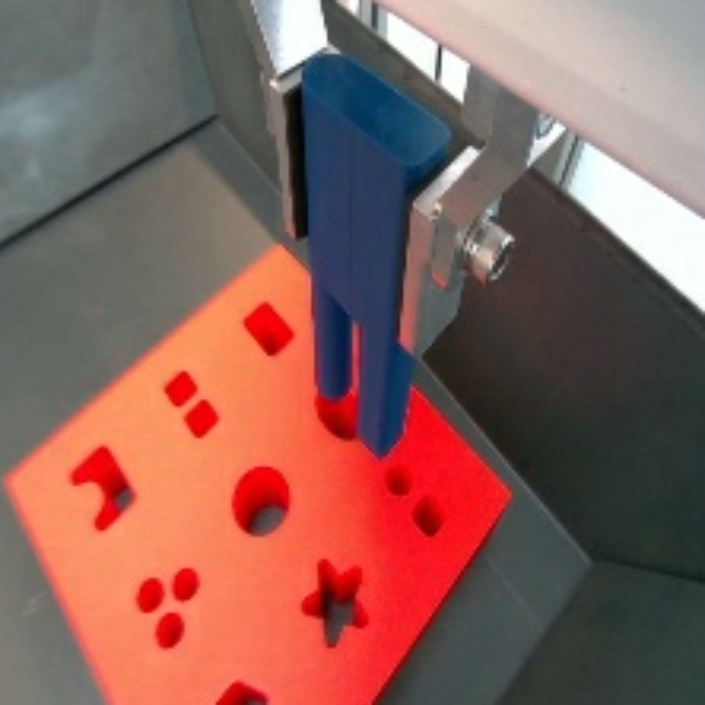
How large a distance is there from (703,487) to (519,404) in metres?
0.115

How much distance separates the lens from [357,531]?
0.989 feet

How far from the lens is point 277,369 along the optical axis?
0.351 meters

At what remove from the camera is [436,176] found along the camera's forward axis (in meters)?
0.115

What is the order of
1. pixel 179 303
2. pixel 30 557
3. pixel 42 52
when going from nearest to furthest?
pixel 30 557, pixel 179 303, pixel 42 52

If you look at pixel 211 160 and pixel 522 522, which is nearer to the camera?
pixel 522 522

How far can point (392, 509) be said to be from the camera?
308 millimetres

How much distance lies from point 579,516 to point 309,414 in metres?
0.195

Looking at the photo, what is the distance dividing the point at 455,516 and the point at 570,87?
0.865 feet

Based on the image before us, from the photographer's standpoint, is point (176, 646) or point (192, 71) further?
point (192, 71)

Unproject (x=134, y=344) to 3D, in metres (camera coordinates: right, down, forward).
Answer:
(-0.186, -0.005, 0.418)

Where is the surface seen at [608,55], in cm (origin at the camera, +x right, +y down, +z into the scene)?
(3.2, -2.8, 6.3)

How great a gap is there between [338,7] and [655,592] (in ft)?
1.243

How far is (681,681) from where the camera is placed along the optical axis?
0.256 metres

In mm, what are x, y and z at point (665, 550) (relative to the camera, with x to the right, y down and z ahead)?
(193, 92, 305)

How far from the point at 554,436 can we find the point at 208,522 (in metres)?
0.235

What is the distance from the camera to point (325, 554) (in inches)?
11.59

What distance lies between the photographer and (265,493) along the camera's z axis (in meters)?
0.336

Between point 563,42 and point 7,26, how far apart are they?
564 millimetres

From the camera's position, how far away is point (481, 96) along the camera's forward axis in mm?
105

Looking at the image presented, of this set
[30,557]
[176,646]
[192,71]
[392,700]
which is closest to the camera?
[176,646]

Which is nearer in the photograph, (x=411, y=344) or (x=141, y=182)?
(x=411, y=344)

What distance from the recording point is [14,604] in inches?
12.72
